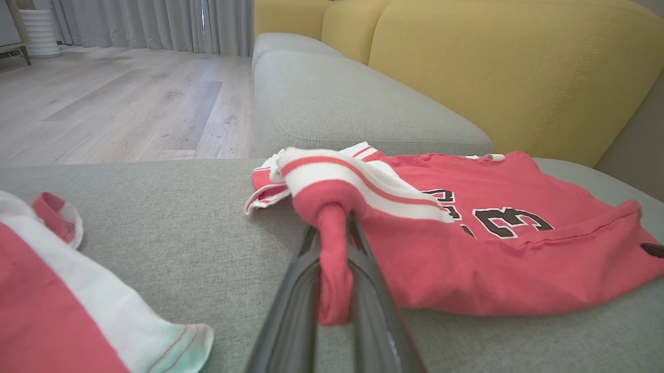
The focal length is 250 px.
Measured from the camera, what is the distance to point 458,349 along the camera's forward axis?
0.14 meters

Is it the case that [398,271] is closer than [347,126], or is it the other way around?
[398,271]

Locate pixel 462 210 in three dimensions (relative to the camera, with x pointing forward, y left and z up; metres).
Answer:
(0.244, -0.126, -0.011)

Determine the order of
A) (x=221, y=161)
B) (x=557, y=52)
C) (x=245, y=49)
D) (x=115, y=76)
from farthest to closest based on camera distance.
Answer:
1. (x=245, y=49)
2. (x=115, y=76)
3. (x=557, y=52)
4. (x=221, y=161)

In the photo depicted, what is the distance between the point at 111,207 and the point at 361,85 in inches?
27.16

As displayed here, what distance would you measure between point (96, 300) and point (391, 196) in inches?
6.24

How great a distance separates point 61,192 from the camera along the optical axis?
0.21 meters

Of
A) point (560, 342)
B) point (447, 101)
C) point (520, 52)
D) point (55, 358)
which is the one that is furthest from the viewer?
point (447, 101)

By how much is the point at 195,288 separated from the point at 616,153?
1.01 metres

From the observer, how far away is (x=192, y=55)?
2660mm

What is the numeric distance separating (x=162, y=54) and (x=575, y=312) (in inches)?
135.29

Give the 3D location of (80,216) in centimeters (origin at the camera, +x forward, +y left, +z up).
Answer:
(18.9, 19.6, -1.4)

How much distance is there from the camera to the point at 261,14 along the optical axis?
7.144ft

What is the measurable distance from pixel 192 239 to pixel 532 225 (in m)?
0.29

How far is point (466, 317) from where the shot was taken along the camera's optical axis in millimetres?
157

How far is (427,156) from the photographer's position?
1.134ft

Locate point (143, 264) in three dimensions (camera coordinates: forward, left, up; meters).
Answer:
(0.159, 0.120, -0.042)

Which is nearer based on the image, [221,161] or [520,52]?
[221,161]

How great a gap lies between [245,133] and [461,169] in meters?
1.11

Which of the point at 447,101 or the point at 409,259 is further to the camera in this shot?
the point at 447,101

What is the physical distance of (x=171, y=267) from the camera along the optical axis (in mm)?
160

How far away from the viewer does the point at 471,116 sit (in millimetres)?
746

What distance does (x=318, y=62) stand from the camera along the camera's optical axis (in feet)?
3.36
